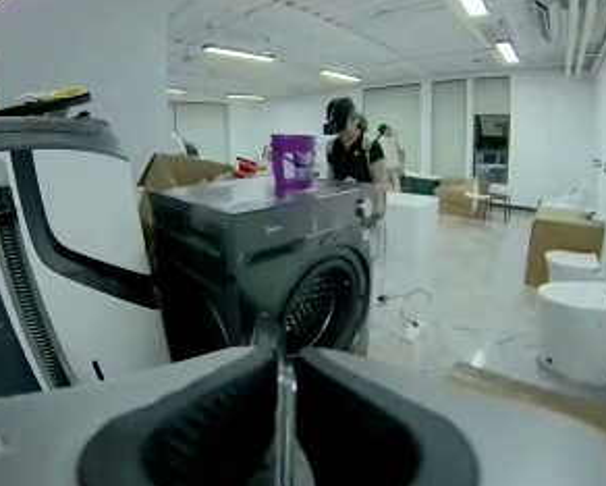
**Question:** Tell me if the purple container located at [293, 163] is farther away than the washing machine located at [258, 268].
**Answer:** Yes

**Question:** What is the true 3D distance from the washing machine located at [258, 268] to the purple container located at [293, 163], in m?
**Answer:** 0.444 m

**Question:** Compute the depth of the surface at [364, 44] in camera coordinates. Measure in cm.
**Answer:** 402.9 cm

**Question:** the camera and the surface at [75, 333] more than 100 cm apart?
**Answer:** No

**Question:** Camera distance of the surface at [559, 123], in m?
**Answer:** 3.864 m

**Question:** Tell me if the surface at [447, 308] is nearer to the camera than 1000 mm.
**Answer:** No

